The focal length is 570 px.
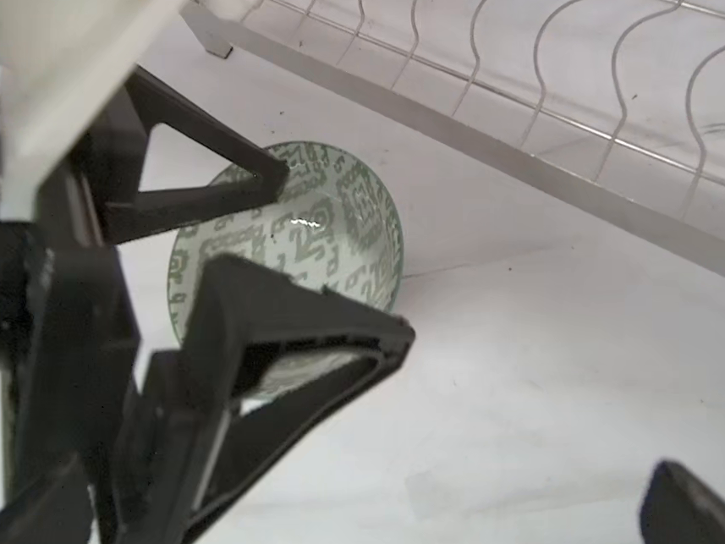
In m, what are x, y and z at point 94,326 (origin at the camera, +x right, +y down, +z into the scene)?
(-0.054, 0.009, 0.117)

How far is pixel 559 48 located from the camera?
31.8cm

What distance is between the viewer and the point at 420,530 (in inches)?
11.10

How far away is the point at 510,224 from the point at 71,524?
251 millimetres

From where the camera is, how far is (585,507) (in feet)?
0.88

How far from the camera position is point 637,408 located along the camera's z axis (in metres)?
0.27

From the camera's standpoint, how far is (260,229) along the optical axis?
1.031 ft

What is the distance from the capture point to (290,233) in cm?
31.7

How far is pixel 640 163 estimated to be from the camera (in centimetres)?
29.4

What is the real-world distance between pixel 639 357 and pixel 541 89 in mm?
141

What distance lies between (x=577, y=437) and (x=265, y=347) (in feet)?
0.65

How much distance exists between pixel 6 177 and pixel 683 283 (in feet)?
0.92

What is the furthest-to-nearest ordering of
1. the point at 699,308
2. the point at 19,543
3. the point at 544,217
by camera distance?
the point at 544,217
the point at 699,308
the point at 19,543

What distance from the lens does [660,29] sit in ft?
1.00

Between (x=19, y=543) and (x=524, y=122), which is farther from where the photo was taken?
(x=524, y=122)

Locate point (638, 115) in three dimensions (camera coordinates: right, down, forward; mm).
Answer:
(150, -81, 299)

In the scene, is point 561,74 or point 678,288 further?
point 561,74

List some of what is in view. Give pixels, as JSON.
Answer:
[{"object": "dish rack", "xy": [536, 164]}]
